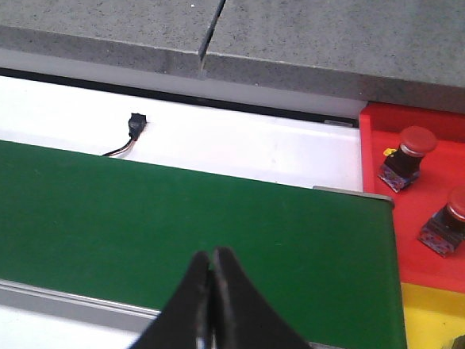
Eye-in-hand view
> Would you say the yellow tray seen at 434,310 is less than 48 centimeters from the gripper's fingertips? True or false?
True.
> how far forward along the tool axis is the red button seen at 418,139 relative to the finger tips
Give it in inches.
Approximately 12.2 inches.
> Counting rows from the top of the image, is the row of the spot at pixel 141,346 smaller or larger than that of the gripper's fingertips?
The row number is larger for the spot at pixel 141,346.
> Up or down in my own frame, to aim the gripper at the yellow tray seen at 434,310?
It's down in the gripper's frame.
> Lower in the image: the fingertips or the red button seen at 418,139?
In the image, the fingertips appear lower than the red button seen at 418,139.
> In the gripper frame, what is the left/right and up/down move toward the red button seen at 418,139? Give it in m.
You'd move 0.219 meters right and 0.042 meters down.
